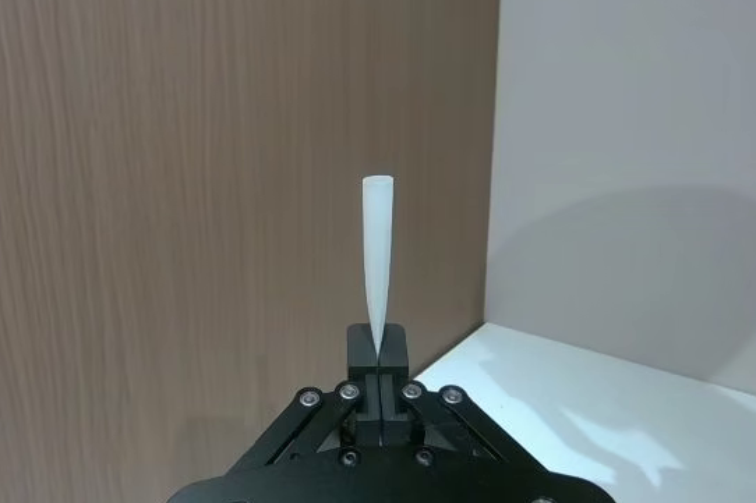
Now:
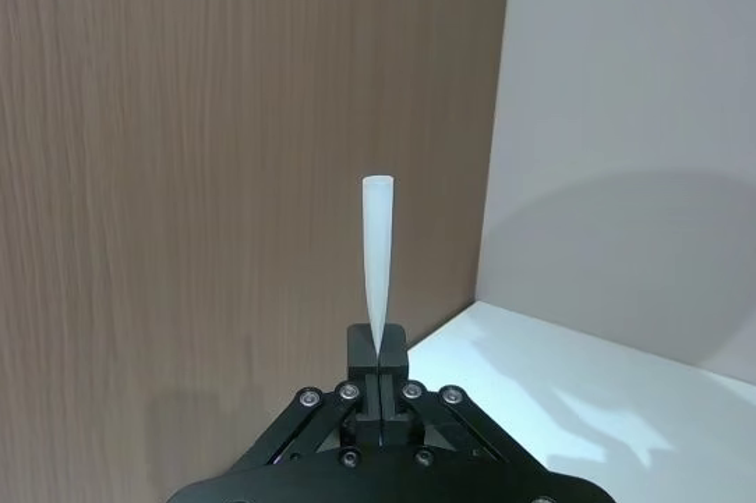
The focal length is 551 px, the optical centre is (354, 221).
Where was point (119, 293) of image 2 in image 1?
[132, 328]
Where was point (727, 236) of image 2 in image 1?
[729, 251]
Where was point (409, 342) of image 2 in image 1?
[418, 361]
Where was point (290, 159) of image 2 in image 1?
[293, 193]
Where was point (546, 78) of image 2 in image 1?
[543, 102]
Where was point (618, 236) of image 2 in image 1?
[621, 254]
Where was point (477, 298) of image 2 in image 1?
[486, 320]
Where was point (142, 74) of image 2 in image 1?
[150, 123]
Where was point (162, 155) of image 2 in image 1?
[170, 196]
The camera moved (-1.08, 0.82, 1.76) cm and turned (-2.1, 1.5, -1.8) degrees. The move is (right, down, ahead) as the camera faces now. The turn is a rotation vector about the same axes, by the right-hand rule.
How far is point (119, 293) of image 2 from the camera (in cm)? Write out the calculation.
In image 1: (132, 328)
Lens distortion: small
With the camera's turn undone = (132, 328) rotated by (2.1, -1.5, 1.8) degrees = (114, 301)
Shift in y = 301 - 293 = 8 px, too small to triangulate
Estimated depth ≈ 34.0 cm
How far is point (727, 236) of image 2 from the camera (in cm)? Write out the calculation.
In image 1: (729, 251)
Lens distortion: small
With the camera's turn undone = (729, 251) rotated by (2.1, -1.5, 1.8) degrees = (707, 242)
Shift in x = 707 - 727 = -20 px
Pixels from centre = 707 - 354 = 353 px
Depth = (focal length · move right - pixels from centre · move ahead) / shift = (551 · (-1.08) - 353 · 1.76) / (-20) = (-595.08 - 621.28) / (-20) = -1216.36 / (-20) = 60.8 cm
